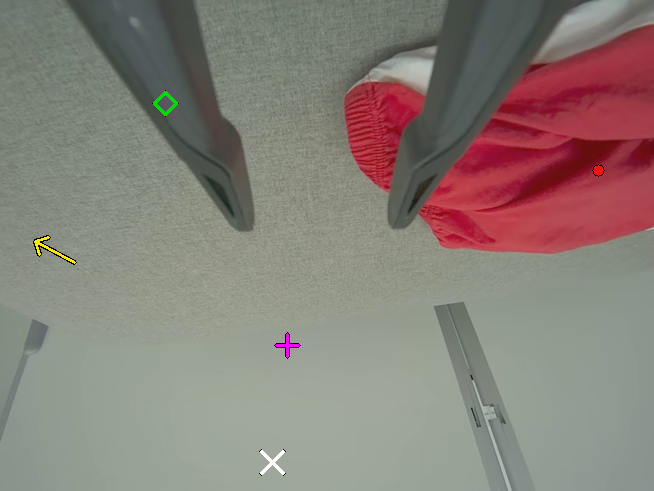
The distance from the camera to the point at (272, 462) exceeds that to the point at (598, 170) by 17 inches.
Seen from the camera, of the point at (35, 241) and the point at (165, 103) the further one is the point at (35, 241).
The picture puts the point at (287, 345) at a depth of 30 inches.
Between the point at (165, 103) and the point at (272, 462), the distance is 28 inches.
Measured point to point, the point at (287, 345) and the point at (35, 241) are 22 inches apart.
